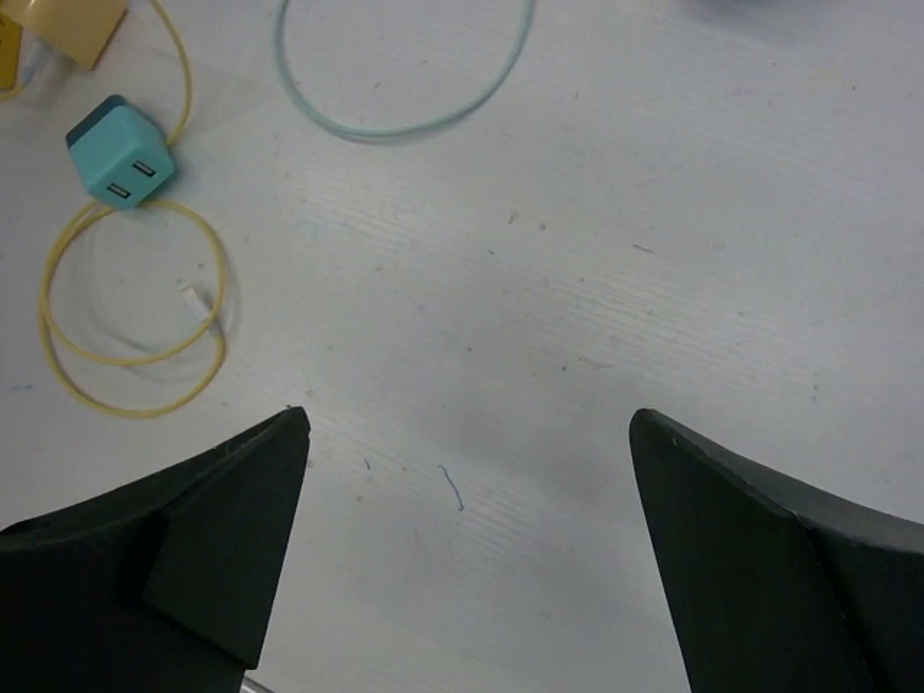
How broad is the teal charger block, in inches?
1.9 inches
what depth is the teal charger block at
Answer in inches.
11.1 inches
